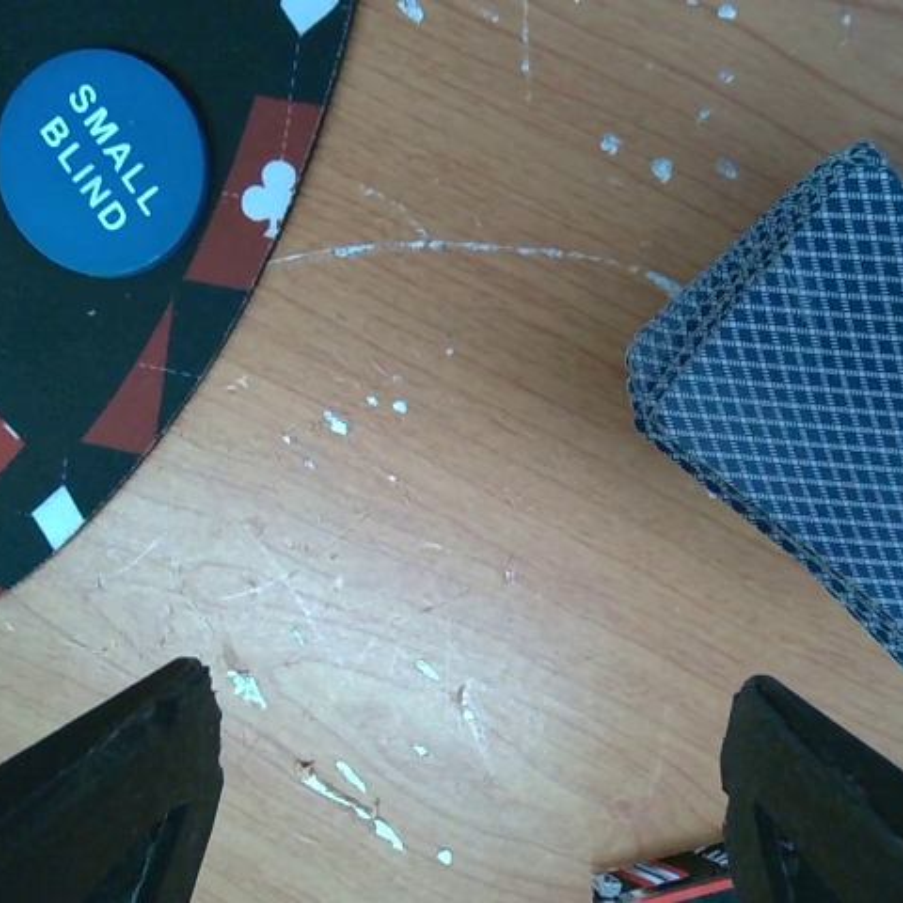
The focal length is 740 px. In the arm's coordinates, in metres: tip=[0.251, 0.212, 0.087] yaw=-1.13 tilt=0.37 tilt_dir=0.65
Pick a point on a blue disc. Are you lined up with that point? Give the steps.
Blue disc: at (102, 177)
Going straight down, the gripper lands at: (507, 545)
Error right in the image ~ -0.088 m
Error up in the image ~ 0.085 m
Image right, in the arm's axes = (cos(yaw), sin(yaw)) = (cos(-1.13), sin(-1.13)) = (0.427, -0.904)
Image up, in the arm's axes = (-sin(yaw), cos(yaw)) = (0.904, 0.427)
Move = error right * image right + error up * image up = -0.088 * (0.427, -0.904) + 0.085 * (0.904, 0.427) = (0.039, 0.116) m
New position = tip + move = (0.251, 0.212) + (0.039, 0.116) = (0.290, 0.328) m
Distance to move = sqrt(0.039**2 + 0.116**2) = 0.122 m
Lined up (within 0.02 m)? 0.122 >= 0.02, so no
